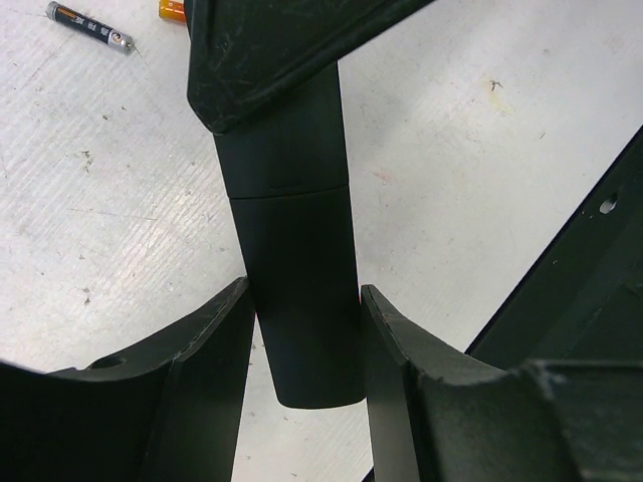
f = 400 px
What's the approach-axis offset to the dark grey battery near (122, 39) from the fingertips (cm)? 14.2
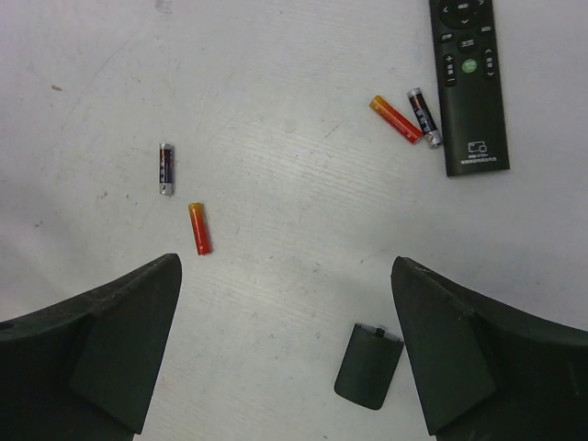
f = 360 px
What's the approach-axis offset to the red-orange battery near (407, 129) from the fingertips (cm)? 12.9
